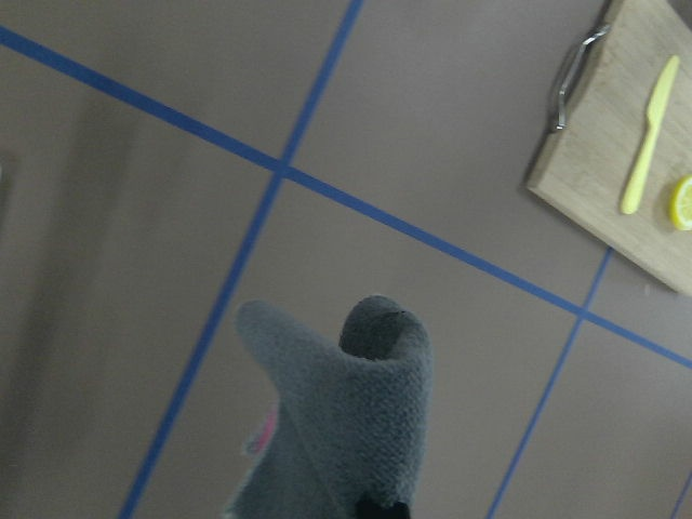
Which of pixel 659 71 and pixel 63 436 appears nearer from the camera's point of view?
pixel 63 436

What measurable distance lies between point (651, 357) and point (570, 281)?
0.203m

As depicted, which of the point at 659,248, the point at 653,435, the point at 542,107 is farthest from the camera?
the point at 653,435

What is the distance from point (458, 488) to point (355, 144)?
385mm

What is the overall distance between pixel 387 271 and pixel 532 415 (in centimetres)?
27.0

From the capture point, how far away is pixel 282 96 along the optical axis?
1.252ft

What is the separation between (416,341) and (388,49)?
321mm

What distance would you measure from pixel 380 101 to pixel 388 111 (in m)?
0.012

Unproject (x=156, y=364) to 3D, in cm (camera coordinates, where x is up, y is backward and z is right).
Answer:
(-7.7, -38.0, -14.4)

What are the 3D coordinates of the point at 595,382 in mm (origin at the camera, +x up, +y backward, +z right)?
(-146, -611, 302)

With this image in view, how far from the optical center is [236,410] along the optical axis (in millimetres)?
416

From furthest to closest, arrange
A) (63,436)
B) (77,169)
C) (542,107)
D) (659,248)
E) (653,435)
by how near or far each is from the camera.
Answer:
(653,435), (659,248), (542,107), (63,436), (77,169)

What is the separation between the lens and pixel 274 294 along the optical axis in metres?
0.410

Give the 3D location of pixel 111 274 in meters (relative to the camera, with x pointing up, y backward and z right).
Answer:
(-0.008, -0.354, -0.165)

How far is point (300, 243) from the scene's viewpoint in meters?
0.411

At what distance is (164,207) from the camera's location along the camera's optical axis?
1.184ft

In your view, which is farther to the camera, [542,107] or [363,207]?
[542,107]

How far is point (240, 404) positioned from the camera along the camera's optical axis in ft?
1.366

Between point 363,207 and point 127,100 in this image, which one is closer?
point 127,100

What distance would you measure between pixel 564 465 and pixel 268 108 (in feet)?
1.793

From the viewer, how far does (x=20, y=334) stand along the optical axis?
337 mm

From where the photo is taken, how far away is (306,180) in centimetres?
40.3

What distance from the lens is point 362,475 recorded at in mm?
134
